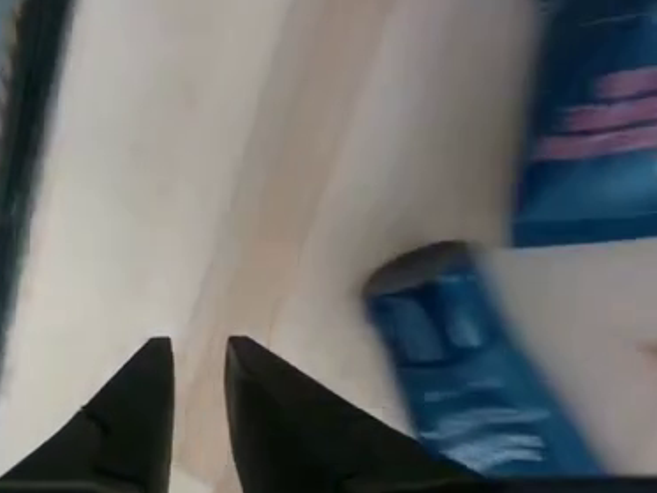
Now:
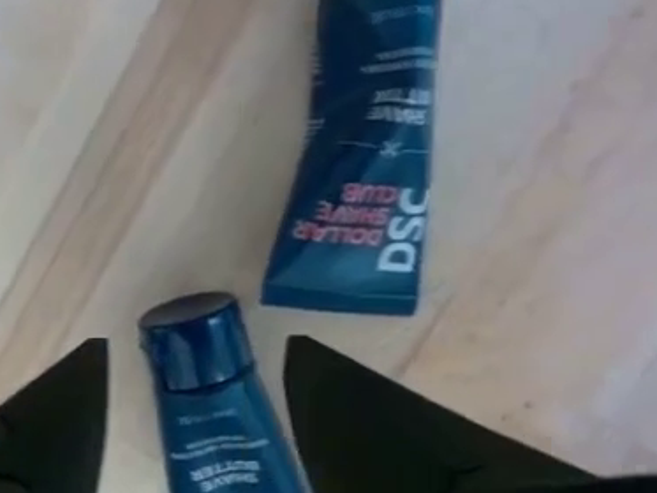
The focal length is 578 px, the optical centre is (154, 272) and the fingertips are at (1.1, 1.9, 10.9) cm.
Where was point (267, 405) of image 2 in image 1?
[535, 369]
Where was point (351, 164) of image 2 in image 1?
[612, 48]
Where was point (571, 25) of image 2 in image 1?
out of view
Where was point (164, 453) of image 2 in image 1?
[415, 433]
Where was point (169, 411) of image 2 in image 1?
[412, 385]
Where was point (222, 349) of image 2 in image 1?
[468, 311]
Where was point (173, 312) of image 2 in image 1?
[398, 278]
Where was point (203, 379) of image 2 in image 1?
[449, 345]
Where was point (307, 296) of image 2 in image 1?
[567, 229]
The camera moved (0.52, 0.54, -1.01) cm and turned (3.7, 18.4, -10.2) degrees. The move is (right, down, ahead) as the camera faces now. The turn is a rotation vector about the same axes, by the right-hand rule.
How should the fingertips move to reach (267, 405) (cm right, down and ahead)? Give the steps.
In image 1: (535, 369)
Lens distortion: small
Corrected for the turn = (535, 369) rotated by (-3.7, -18.4, 10.2) degrees = (291, 436)
Shift in y = 436 - 405 = 31 px
Pixels from centre = 436 - 272 = 164 px
Depth = (focal length * move down - pixels from centre * move ahead) / shift = (578 * 0.54 - 164 * (-1.01)) / 31 = (312.12 - (-165.64)) / 31 = 477.76 / 31 = 15.4 cm
Right of the camera = (x - centre x) * depth / focal length = (267 - 154) * 15.4 / 578 = 3.0 cm
Down from the camera = (y - centre y) * depth / focal length = (405 - 272) * 15.4 / 578 = 3.5 cm
From the fingertips = (right, down, depth) - fingertips = (3.0, 3.5, 15.4) - (1.1, 1.9, 10.9) = (1.9, 1.6, 4.5) cm
Between the fingers? no
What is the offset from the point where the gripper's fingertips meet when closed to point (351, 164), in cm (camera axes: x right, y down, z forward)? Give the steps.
In image 1: (612, 48)
Lens distortion: small, but the point shifts too little to triangulate reliably
Depth ≈ 14.2 cm
Right of the camera = (x - centre x) * depth / focal length = (351 - 154) * 14.2 / 578 = 4.8 cm
Down from the camera = (y - centre y) * depth / focal length = (164 - 272) * 14.2 / 578 = -2.7 cm
From the fingertips = (right, down, depth) - fingertips = (4.8, -2.7, 14.2) - (1.1, 1.9, 10.9) = (3.7, -4.6, 3.3) cm
Between the fingers? no
